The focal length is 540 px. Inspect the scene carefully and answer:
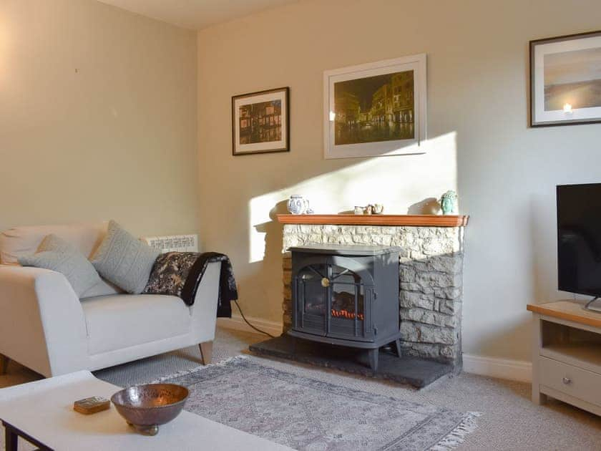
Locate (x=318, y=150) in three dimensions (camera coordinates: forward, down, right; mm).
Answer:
(4023, -556, 136)

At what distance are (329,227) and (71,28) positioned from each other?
7.73 ft

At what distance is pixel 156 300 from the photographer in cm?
322

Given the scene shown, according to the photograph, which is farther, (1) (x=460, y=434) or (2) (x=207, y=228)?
(2) (x=207, y=228)

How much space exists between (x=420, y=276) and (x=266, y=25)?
236cm

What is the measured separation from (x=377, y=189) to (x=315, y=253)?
0.69 meters

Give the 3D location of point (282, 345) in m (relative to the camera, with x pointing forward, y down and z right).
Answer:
(3.67, 0.81, -0.12)

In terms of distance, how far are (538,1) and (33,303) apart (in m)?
3.16

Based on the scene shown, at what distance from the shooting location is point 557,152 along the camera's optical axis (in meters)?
3.04

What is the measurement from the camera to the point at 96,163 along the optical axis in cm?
409

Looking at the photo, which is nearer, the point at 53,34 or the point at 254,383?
the point at 254,383

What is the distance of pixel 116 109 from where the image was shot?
423cm

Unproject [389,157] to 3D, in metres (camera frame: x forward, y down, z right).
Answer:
(3.65, -0.46, 0.60)

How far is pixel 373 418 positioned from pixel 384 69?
2.25 metres

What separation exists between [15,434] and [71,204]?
8.20ft

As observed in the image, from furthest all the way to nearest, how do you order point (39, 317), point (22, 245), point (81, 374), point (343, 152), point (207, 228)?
point (207, 228), point (343, 152), point (22, 245), point (39, 317), point (81, 374)

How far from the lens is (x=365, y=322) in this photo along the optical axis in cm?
318

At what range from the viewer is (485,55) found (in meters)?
3.25

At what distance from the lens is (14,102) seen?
362 centimetres

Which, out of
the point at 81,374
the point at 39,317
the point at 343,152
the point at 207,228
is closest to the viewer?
the point at 81,374

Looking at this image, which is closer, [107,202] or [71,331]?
[71,331]

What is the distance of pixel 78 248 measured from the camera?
346 centimetres

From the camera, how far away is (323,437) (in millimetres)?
2365
